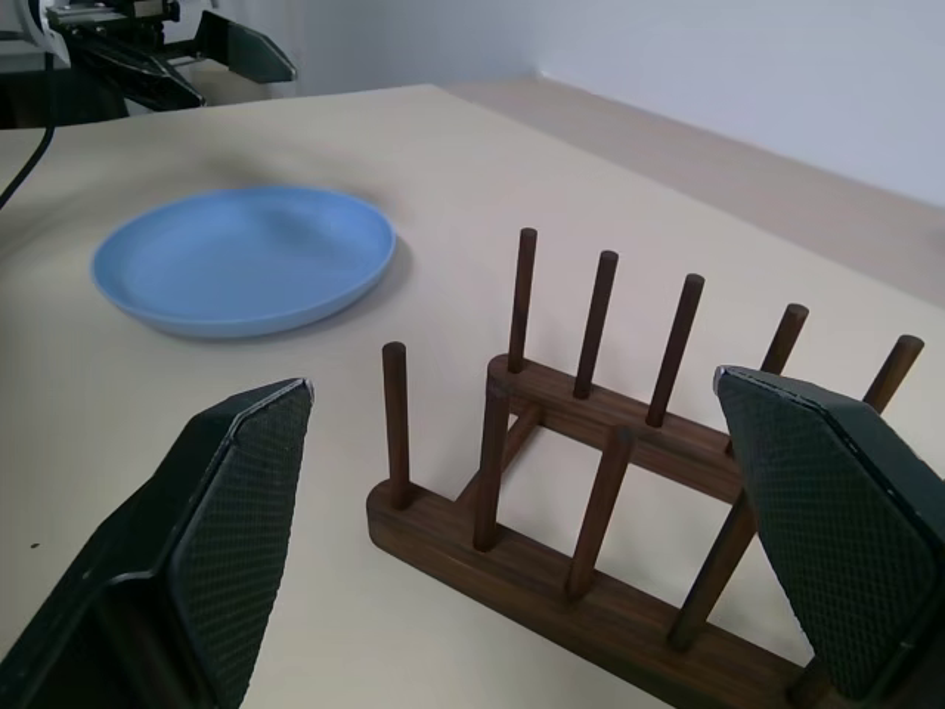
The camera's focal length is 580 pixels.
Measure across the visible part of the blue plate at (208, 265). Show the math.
Real span ≈ 18.2 cm
Edges: (94, 276), (394, 249)
Apparent span = √((394 - 94)² + (276 - 249)²) = 301 px
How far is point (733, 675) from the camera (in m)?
0.184
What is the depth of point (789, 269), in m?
0.421
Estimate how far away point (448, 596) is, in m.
0.210
